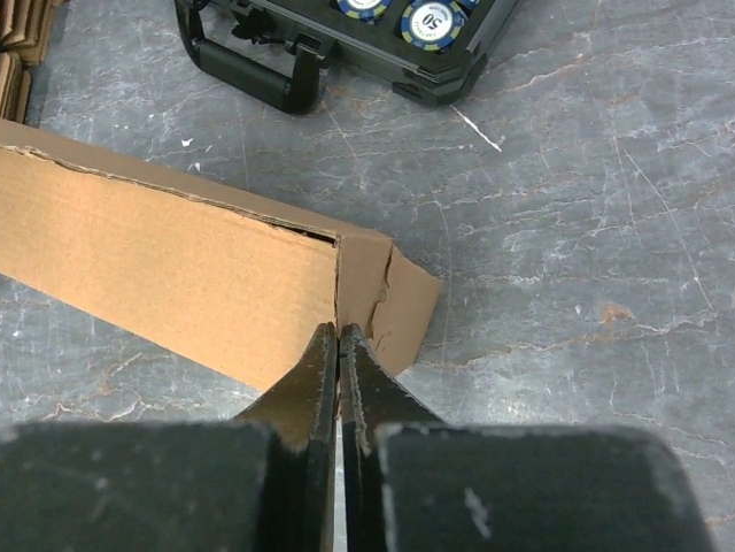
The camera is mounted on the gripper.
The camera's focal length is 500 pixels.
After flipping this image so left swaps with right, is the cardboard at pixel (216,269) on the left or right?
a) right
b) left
a)
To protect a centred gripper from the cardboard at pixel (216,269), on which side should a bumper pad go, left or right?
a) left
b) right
a)
